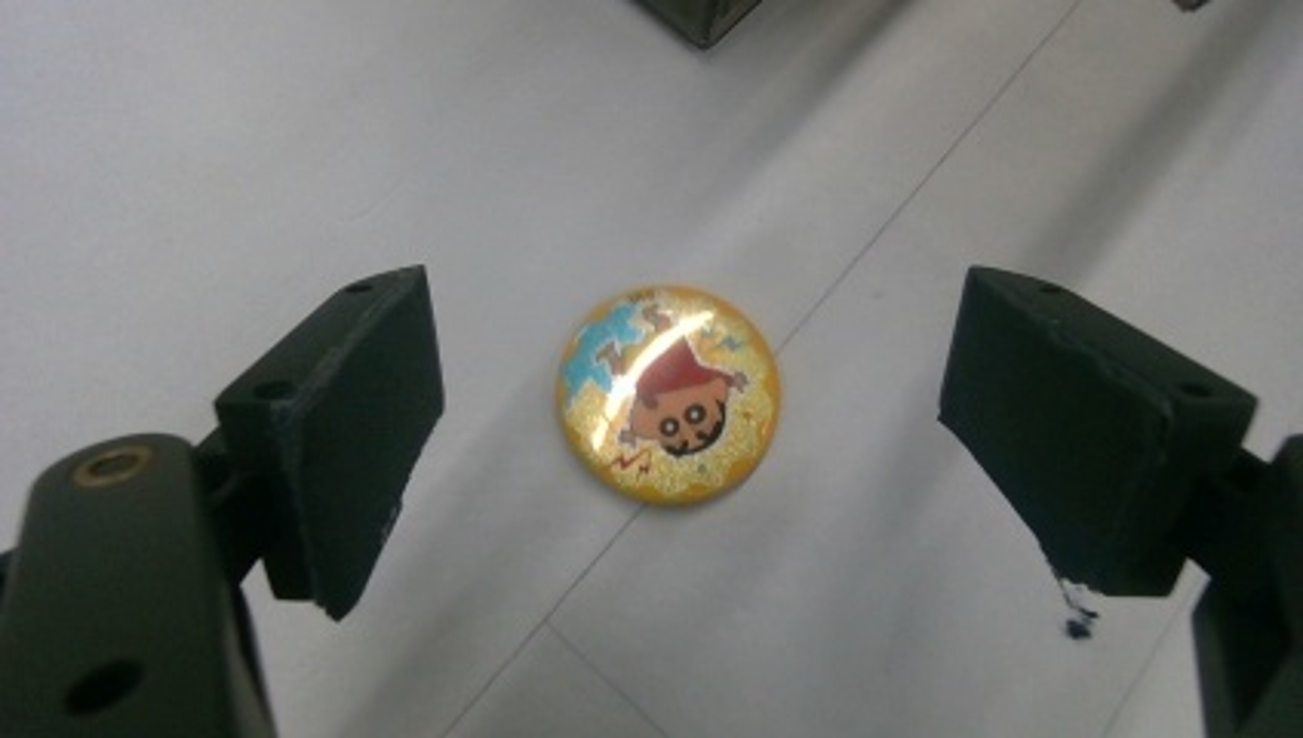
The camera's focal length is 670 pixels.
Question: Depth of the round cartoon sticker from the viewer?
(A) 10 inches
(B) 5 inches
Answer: B

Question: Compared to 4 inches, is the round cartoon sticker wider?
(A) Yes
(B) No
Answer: B

